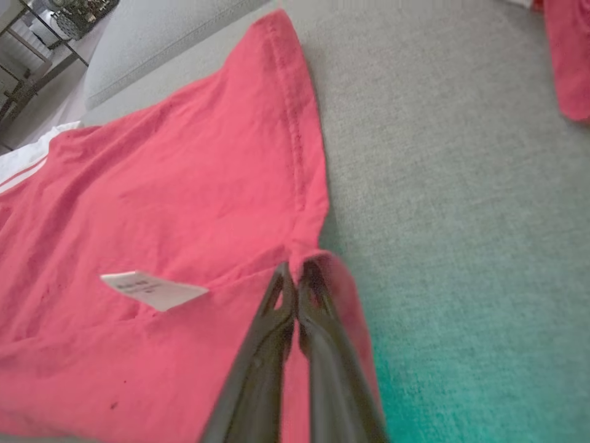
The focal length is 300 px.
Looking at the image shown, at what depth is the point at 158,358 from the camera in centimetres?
13.5

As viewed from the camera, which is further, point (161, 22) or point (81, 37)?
point (81, 37)

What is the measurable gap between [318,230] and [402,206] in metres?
0.04

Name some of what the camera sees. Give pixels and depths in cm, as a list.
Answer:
- white label (155, 290): 13.0 cm

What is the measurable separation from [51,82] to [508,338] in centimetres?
301.2

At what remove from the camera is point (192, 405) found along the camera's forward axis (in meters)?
0.12

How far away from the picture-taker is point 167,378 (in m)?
0.13

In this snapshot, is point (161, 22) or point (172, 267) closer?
point (172, 267)

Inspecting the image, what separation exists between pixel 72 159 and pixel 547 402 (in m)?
0.34

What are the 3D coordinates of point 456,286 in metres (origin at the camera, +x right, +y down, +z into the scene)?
(0.059, 0.024, 0.110)

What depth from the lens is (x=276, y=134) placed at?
0.556ft

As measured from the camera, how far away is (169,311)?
144mm

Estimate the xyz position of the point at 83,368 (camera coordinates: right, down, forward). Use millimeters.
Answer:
(-111, 77, 150)

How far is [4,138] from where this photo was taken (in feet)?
6.78

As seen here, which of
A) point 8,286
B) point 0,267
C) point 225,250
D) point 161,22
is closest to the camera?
point 225,250

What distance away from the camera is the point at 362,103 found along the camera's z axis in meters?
0.17

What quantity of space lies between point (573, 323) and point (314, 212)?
100 millimetres

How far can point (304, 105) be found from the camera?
6.84 inches
